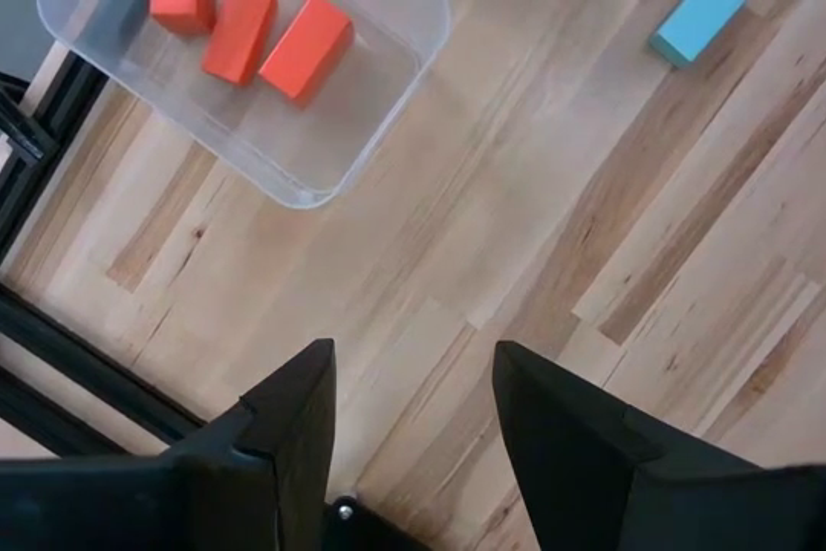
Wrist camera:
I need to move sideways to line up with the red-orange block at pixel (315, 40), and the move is 5.2 centimeters left.
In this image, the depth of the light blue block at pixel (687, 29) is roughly 31.1 centimeters.
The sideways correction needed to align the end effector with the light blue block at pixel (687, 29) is 18.3 centimeters right.
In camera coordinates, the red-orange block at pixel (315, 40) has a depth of 30.4 centimeters.
